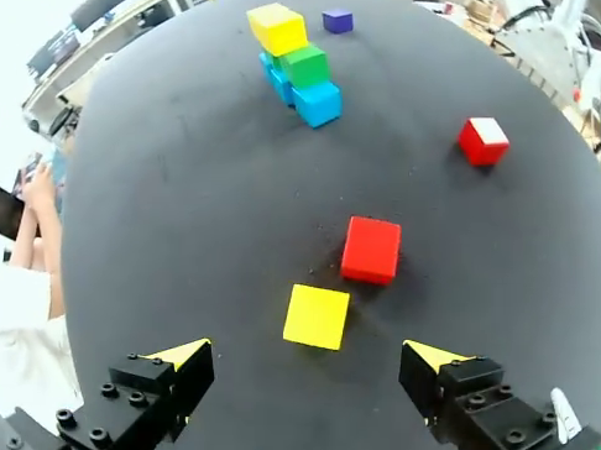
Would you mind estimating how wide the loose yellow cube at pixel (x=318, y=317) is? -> 0.031 m
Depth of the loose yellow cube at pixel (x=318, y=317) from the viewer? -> 0.133 m
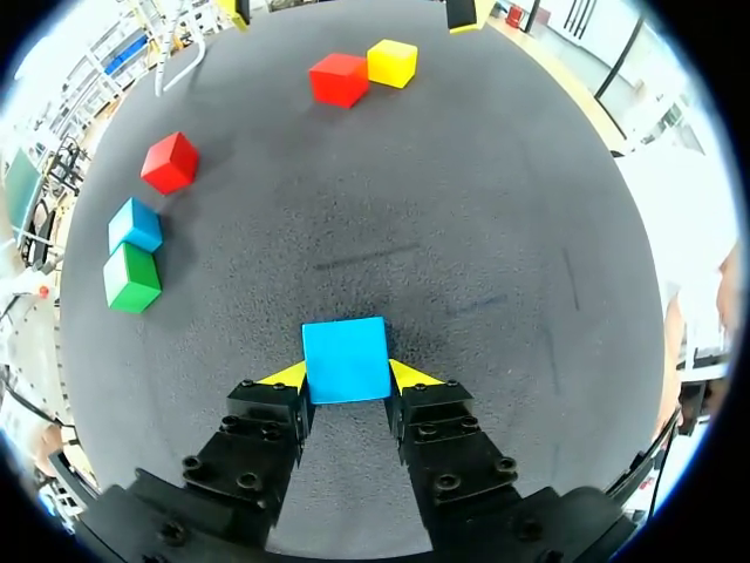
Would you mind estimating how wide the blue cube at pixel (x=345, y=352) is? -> 0.030 m
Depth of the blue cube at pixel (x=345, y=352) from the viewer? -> 0.085 m
